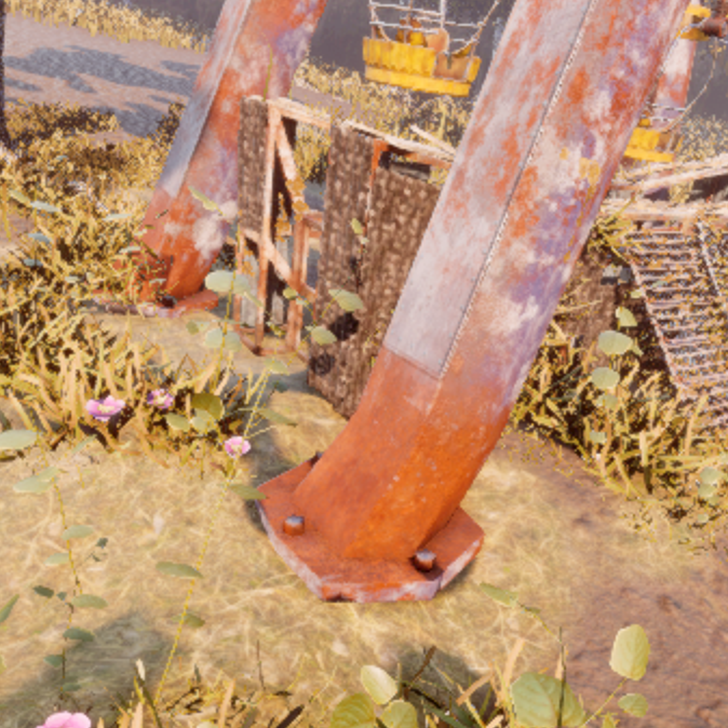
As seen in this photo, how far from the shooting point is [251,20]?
1254 centimetres

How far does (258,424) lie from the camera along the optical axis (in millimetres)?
9175

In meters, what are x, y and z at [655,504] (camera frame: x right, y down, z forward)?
(3.93, 1.90, 8.88)

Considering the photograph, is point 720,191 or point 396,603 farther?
point 720,191

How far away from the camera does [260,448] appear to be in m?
8.85

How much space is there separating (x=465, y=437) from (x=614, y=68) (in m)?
3.89

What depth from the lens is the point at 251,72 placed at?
12810 mm

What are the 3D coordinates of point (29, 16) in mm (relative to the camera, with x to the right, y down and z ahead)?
(-19995, -20734, 45403)

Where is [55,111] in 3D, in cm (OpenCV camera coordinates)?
(-998, -812, 2423)

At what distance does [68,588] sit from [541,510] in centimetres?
561

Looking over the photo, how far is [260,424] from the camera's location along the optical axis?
30.1ft

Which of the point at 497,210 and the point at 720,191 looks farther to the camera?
the point at 720,191

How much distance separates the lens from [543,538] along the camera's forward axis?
8346mm

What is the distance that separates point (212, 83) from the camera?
13.0 meters

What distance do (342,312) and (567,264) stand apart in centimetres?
338

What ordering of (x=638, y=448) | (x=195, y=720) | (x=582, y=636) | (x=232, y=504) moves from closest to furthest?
1. (x=195, y=720)
2. (x=582, y=636)
3. (x=232, y=504)
4. (x=638, y=448)

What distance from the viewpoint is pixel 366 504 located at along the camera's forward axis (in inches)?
288

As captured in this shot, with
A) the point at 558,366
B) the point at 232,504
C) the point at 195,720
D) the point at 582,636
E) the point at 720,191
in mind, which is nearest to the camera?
the point at 195,720

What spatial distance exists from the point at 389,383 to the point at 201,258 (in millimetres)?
7432

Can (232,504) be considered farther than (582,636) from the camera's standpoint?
Yes

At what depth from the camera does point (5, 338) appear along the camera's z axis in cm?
1032

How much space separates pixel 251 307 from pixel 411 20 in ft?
18.6

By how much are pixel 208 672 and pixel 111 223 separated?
41.4 feet
